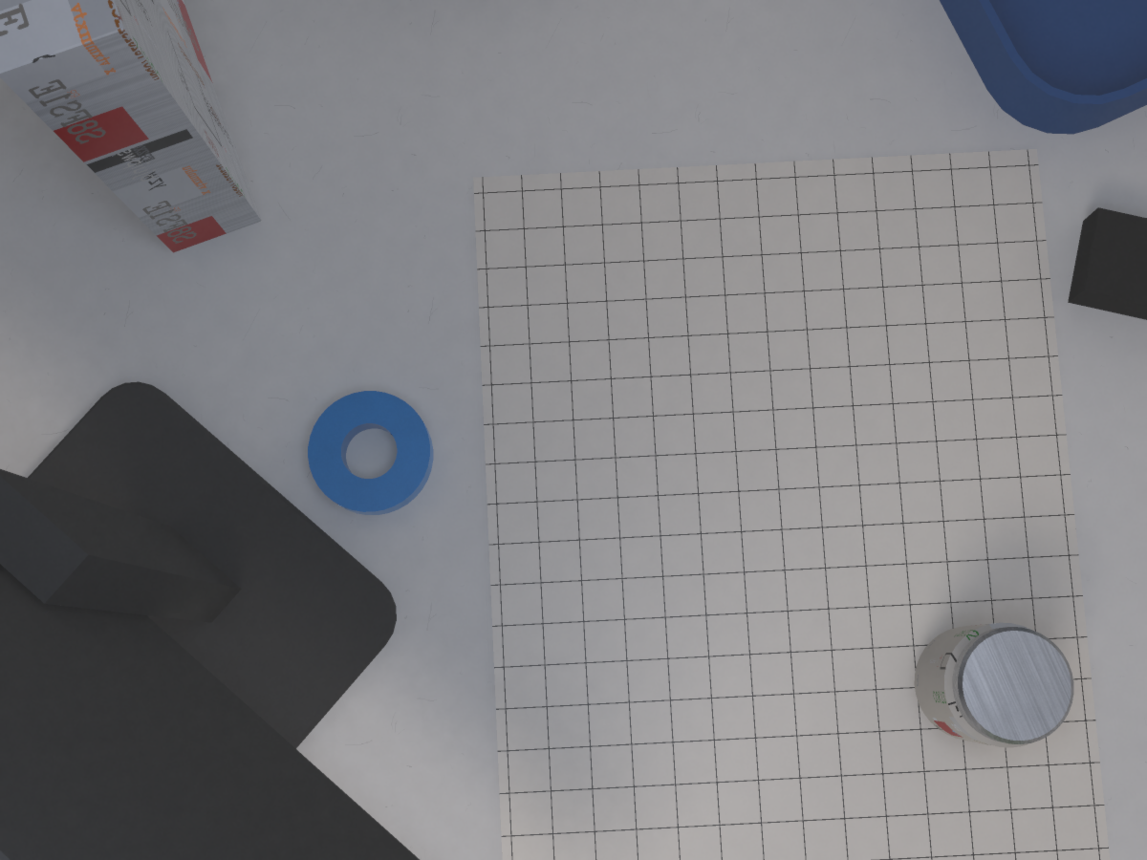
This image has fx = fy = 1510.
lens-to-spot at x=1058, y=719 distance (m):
0.757
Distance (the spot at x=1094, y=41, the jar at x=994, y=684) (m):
0.407
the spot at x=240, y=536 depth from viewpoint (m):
0.861
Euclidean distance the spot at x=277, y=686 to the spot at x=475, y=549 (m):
0.135
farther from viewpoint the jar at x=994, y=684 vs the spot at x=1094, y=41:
spot at x=1094, y=41
